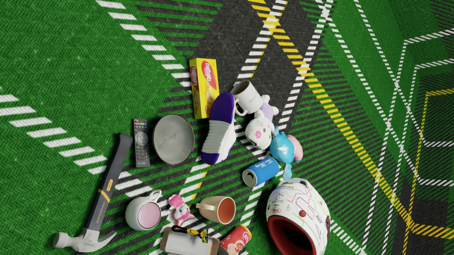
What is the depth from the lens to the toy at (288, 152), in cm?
134.2
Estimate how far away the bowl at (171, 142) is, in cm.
98.0
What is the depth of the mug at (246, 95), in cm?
120.9
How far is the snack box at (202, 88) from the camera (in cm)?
110.1
